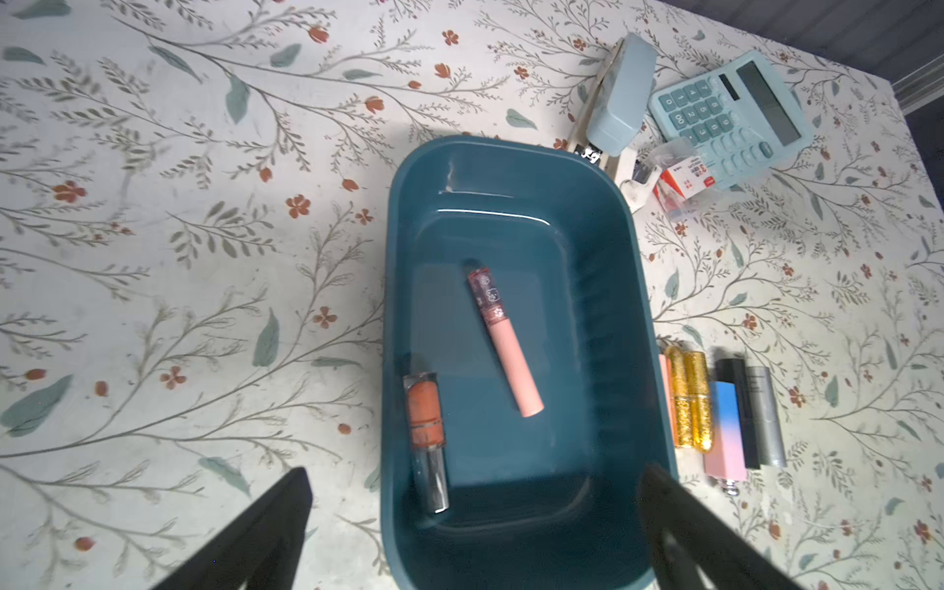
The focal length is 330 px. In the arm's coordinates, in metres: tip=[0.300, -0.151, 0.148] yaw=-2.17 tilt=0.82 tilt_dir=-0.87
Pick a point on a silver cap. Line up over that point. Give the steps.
Silver cap: at (426, 429)
Where the gripper would land: (421, 444)
Offset right in the image: about 0.004 m
Offset up in the image: about 0.007 m
Image right, in the arm's axes = (cos(yaw), sin(yaw)) = (cos(-2.17), sin(-2.17)) = (-0.564, -0.826)
Image up, in the arm's axes = (-sin(yaw), cos(yaw)) = (0.826, -0.564)
Move = offset right * image right + offset up * image up = 0.004 * (-0.564, -0.826) + 0.007 * (0.826, -0.564) = (0.004, -0.007) m
Goal = tip + move = (0.300, -0.151) + (0.004, -0.007) = (0.304, -0.158) m
Length of the move = sqrt(0.004^2 + (-0.007)^2) = 0.008 m
Lined up before the move (within 0.02 m)? 0.008 < 0.02, so yes
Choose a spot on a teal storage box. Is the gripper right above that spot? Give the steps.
Teal storage box: at (562, 306)
Where the gripper would land: (421, 444)
Offset right in the image: about 0.113 m
Offset up in the image: about 0.092 m
Image right, in the arm's axes = (cos(yaw), sin(yaw)) = (cos(-2.17), sin(-2.17)) = (-0.564, -0.826)
Image up, in the arm's axes = (-sin(yaw), cos(yaw)) = (0.826, -0.564)
Move = offset right * image right + offset up * image up = 0.113 * (-0.564, -0.826) + 0.092 * (0.826, -0.564) = (0.012, -0.145) m
Goal = tip + move = (0.300, -0.151) + (0.012, -0.145) = (0.312, -0.296) m
Length of the move = sqrt(0.012^2 + (-0.145)^2) = 0.145 m
Lined up (within 0.02 m)? 0.145 >= 0.02, so no
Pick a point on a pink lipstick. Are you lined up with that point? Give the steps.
Pink lipstick: at (504, 341)
Where the gripper would land: (421, 444)
Offset right in the image: about 0.057 m
Offset up in the image: about 0.061 m
Image right, in the arm's axes = (cos(yaw), sin(yaw)) = (cos(-2.17), sin(-2.17)) = (-0.564, -0.826)
Image up, in the arm's axes = (-sin(yaw), cos(yaw)) = (0.826, -0.564)
Move = offset right * image right + offset up * image up = 0.057 * (-0.564, -0.826) + 0.061 * (0.826, -0.564) = (0.018, -0.081) m
Goal = tip + move = (0.300, -0.151) + (0.018, -0.081) = (0.318, -0.232) m
Length of the move = sqrt(0.018^2 + (-0.081)^2) = 0.083 m
Lined up (within 0.02 m)? 0.083 >= 0.02, so no
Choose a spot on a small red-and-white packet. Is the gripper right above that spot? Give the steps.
Small red-and-white packet: at (684, 179)
Where the gripper would land: (421, 444)
Offset right in the image: about 0.239 m
Offset up in the image: about 0.210 m
Image right, in the arm's axes = (cos(yaw), sin(yaw)) = (cos(-2.17), sin(-2.17)) = (-0.564, -0.826)
Image up, in the arm's axes = (-sin(yaw), cos(yaw)) = (0.826, -0.564)
Move = offset right * image right + offset up * image up = 0.239 * (-0.564, -0.826) + 0.210 * (0.826, -0.564) = (0.039, -0.316) m
Goal = tip + move = (0.300, -0.151) + (0.039, -0.316) = (0.339, -0.467) m
Length of the move = sqrt(0.039^2 + (-0.316)^2) = 0.318 m
Lined up (within 0.02 m)? 0.318 >= 0.02, so no
